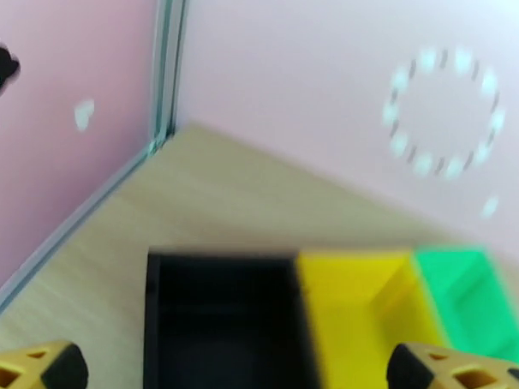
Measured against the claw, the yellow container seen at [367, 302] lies right.
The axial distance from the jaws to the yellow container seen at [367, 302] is 18.5 centimetres.
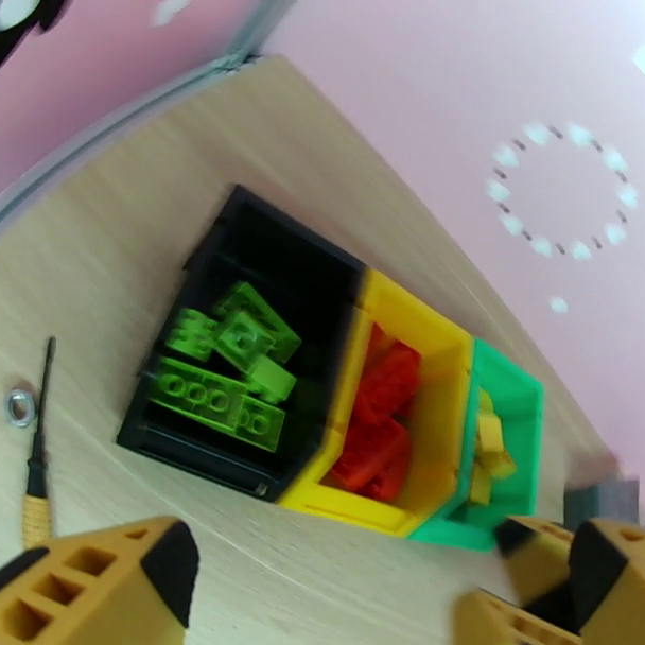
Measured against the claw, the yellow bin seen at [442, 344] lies right.
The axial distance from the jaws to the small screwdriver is 6.3 centimetres.
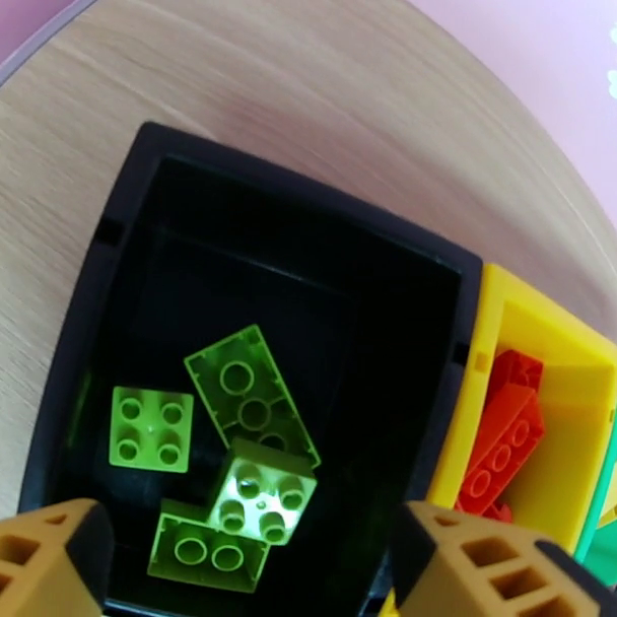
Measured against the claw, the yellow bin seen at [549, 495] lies right.
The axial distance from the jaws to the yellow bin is 4.3 centimetres.
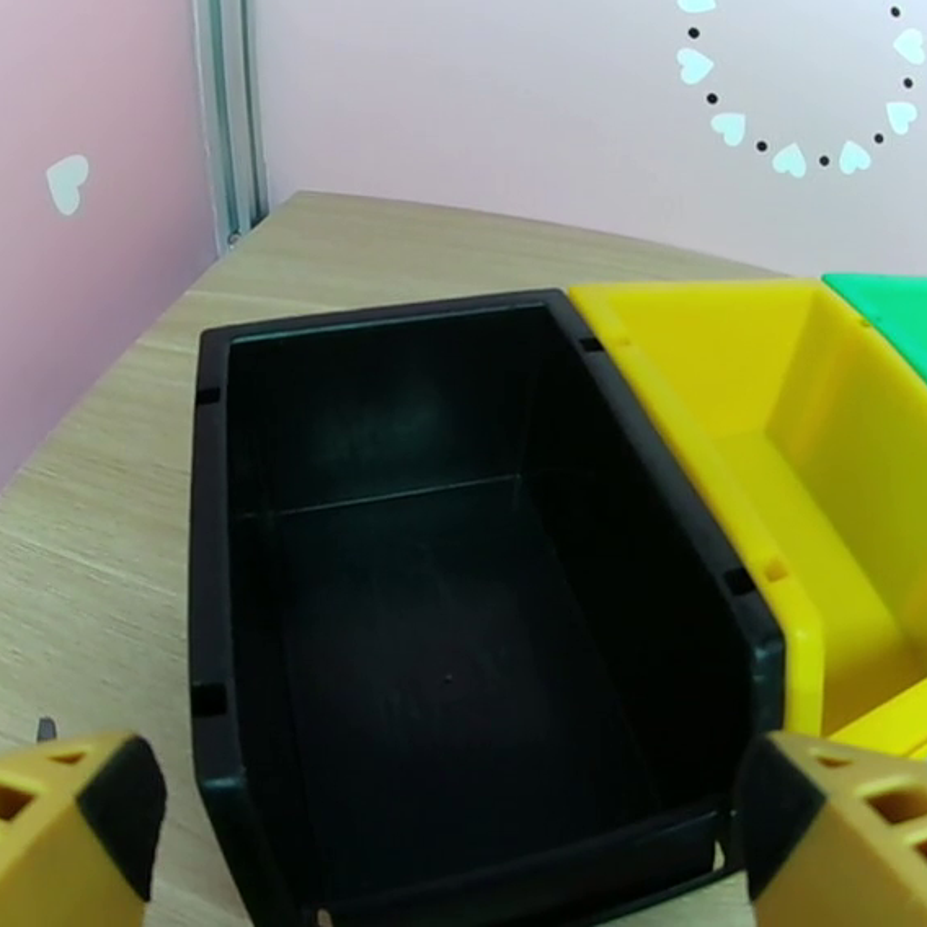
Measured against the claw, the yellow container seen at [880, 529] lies right.
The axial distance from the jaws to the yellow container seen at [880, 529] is 12.4 centimetres.
